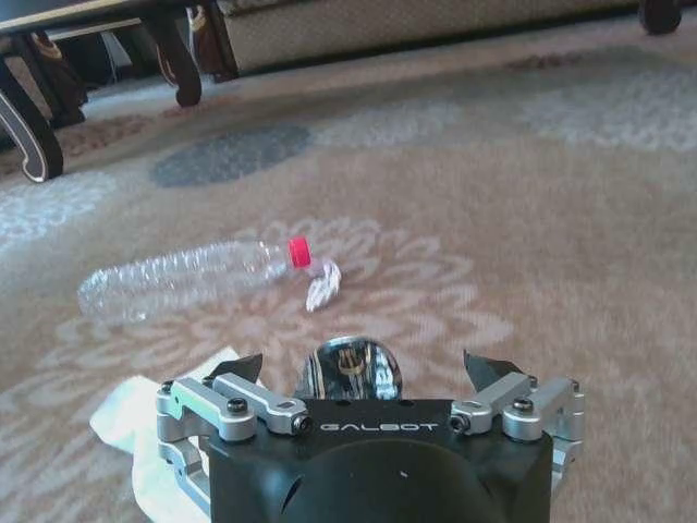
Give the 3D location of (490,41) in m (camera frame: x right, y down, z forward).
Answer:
(0.559, -0.846, 1.607)

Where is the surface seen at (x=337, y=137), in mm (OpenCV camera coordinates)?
(-13, -262, 881)

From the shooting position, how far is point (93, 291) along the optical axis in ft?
1.34

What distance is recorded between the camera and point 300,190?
67.5 cm

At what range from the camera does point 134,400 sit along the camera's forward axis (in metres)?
0.32

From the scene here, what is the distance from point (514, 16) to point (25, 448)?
1.88m

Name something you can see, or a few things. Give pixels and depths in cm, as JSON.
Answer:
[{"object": "paper", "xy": [136, 418], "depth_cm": 31.1}]

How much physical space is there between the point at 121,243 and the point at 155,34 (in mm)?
1148

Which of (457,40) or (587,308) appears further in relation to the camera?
(457,40)

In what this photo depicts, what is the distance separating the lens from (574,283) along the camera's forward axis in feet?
1.23

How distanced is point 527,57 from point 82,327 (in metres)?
1.32

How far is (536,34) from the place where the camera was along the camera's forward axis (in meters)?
1.57

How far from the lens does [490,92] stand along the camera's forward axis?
3.207ft

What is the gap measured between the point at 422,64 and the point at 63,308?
1.33m

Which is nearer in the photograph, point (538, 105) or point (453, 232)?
point (453, 232)

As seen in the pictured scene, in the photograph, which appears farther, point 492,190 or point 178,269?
point 492,190

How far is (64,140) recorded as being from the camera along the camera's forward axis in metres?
1.42

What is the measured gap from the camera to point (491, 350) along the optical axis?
32.7cm
